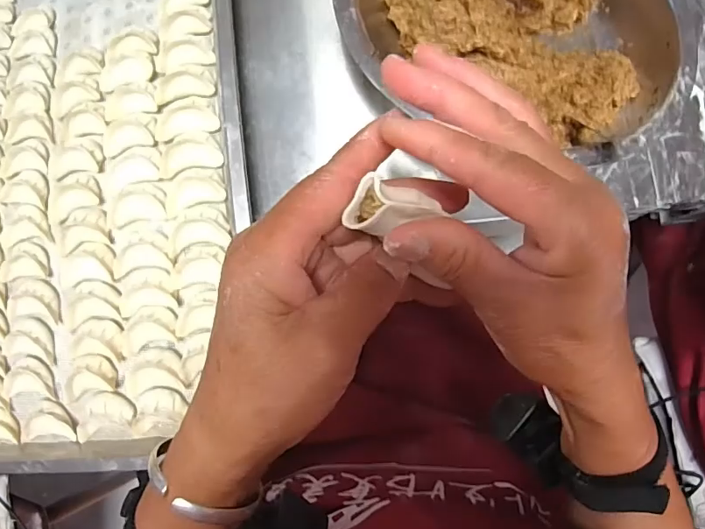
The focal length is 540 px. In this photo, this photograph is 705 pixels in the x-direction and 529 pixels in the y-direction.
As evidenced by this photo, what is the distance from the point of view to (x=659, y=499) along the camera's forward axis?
23.0cm

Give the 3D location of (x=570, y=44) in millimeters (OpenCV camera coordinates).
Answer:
(200, -205, 438)

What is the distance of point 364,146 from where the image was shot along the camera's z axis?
0.208 m

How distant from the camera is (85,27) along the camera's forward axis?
46.7 centimetres

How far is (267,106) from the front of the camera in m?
0.445

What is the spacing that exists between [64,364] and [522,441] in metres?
0.373

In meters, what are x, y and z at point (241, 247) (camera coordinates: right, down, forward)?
(-0.039, -0.006, 0.190)

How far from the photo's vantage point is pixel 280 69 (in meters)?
0.446

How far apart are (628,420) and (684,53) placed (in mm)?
315

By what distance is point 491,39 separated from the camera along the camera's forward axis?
13.58 inches

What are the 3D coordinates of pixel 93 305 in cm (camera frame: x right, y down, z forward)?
(-21.2, 3.2, 40.3)

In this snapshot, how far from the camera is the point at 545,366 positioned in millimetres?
198

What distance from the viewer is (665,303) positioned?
0.530m

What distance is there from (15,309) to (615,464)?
478 millimetres

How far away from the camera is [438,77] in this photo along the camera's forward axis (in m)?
0.195
